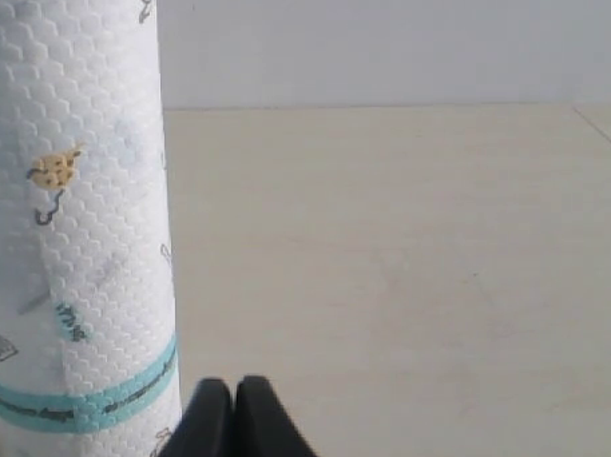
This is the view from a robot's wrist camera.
Distance between end-effector fingertips and the paper towel roll at pixel (24, 55)?
11.7 cm
